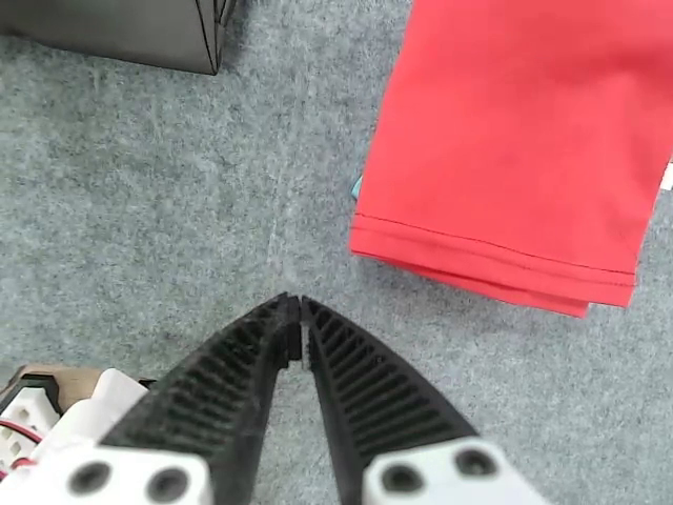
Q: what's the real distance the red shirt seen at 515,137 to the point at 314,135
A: 4.2in
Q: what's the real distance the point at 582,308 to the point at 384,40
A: 7.3in
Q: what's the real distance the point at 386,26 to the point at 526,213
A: 5.2in
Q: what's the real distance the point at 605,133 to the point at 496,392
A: 7.3in
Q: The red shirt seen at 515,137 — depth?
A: 9.2in
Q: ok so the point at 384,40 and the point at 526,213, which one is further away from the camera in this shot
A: the point at 384,40
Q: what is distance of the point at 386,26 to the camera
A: 10.8in
